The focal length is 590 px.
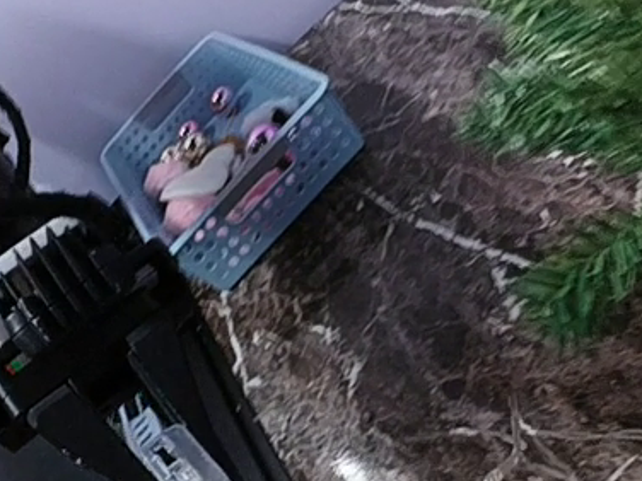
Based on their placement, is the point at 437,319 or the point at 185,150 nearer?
the point at 437,319

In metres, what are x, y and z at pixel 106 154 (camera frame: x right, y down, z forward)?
(-0.258, -0.107, 0.672)

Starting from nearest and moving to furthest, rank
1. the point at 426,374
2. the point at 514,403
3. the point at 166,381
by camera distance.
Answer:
1. the point at 166,381
2. the point at 514,403
3. the point at 426,374

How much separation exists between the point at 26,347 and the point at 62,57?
1.860 ft

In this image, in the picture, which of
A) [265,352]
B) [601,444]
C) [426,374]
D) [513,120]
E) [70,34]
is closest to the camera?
[513,120]

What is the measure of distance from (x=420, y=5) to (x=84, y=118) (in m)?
0.431

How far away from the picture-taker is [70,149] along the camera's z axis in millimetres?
703

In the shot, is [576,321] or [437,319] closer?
[576,321]

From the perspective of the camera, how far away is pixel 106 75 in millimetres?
679

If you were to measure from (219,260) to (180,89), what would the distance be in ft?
0.952

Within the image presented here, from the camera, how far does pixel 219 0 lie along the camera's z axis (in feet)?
2.300

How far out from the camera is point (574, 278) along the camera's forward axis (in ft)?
0.698

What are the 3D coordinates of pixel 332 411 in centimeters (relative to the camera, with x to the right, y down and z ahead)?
(0.8, 12.1, 40.3)

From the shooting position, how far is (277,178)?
49.5cm

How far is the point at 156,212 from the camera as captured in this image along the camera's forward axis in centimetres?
62.3

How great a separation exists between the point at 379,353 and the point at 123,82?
495 millimetres

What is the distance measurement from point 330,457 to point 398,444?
5.2cm

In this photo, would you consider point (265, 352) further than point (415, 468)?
Yes

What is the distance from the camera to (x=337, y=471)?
1.229ft

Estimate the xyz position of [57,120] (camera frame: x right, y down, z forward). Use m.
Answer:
(-0.329, -0.155, 0.675)

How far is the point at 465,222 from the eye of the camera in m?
0.428

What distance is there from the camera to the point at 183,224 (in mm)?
572

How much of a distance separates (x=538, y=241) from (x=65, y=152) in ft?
1.915
